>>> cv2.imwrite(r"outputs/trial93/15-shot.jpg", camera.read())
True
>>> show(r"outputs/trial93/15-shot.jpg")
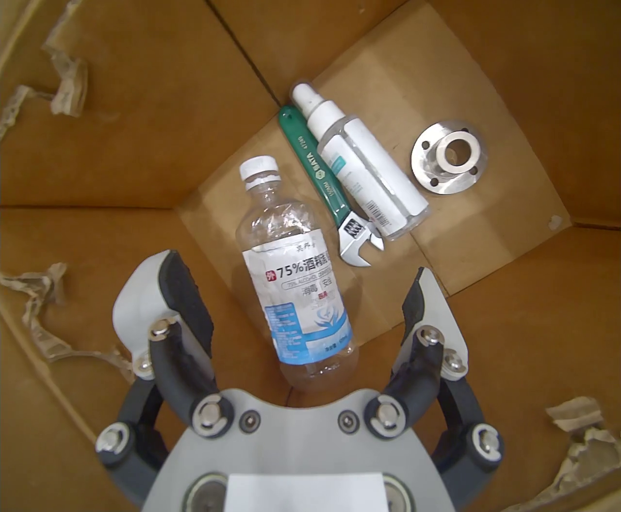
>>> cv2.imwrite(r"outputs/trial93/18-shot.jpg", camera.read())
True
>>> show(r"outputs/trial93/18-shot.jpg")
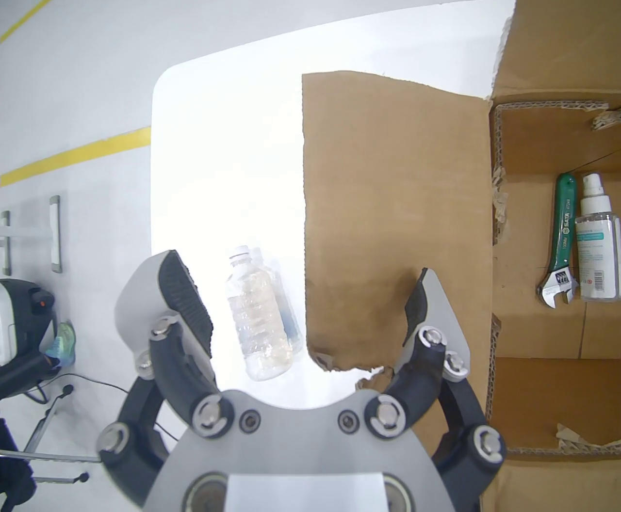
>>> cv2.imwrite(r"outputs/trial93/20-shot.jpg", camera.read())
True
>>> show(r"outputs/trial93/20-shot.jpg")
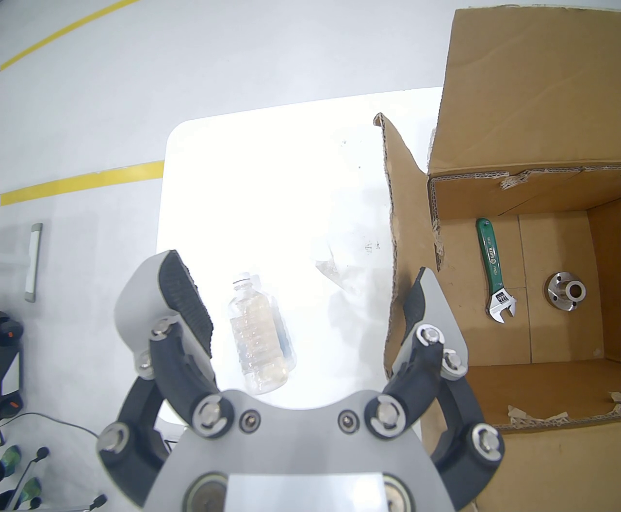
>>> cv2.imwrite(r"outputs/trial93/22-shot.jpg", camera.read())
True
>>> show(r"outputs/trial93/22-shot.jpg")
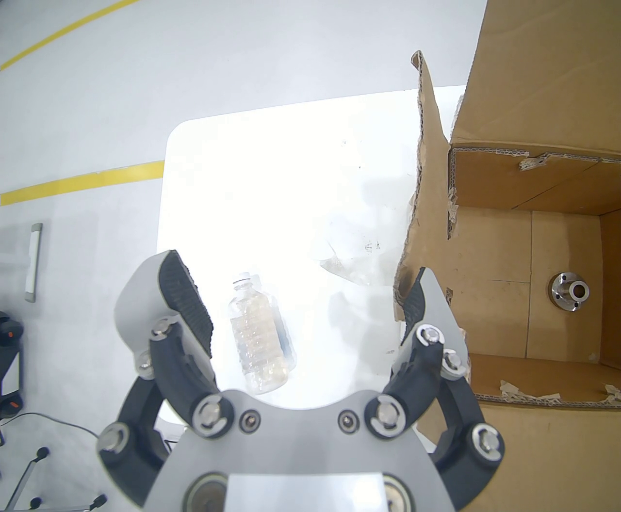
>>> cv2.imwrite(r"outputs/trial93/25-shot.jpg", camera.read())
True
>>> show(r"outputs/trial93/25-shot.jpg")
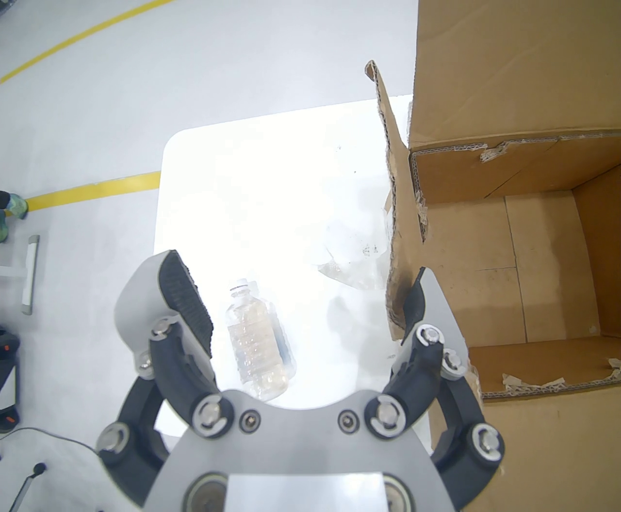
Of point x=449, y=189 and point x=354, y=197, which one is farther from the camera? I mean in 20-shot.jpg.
point x=354, y=197
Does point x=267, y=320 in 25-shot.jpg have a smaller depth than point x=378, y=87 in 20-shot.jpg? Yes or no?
yes
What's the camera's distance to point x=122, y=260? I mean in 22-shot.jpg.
120.3 centimeters
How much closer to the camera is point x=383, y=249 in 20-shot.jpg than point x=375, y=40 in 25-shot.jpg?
73.3 centimeters
